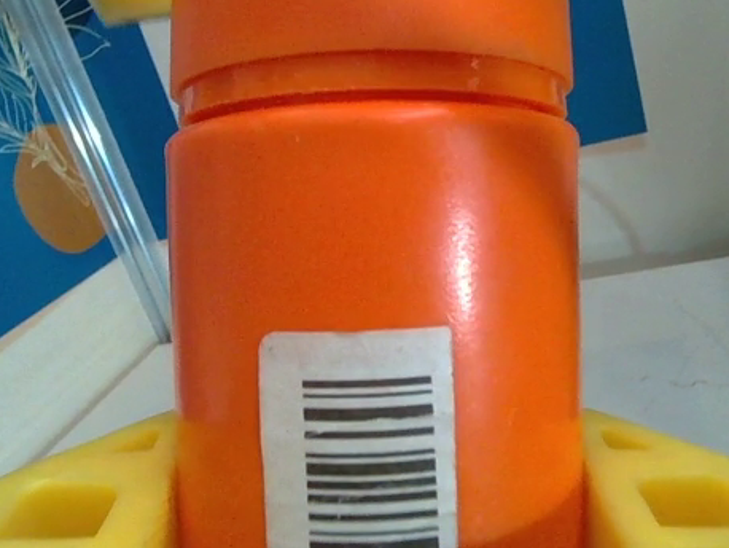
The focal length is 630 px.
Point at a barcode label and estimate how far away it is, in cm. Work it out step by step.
Position in the image: (357, 469)
Endpoints: (264, 467), (455, 461)
Apparent size = sqrt((455 - 264)^2 + (467 - 461)^2) = 191 px
Physical size ≈ 1.9 cm
Distance from the camera = focal length * physical size / apparent size = 630 * 1.9 / 191 = 6.3 cm
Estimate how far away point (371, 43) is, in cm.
5.9
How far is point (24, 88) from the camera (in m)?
0.745
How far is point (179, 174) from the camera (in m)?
0.068
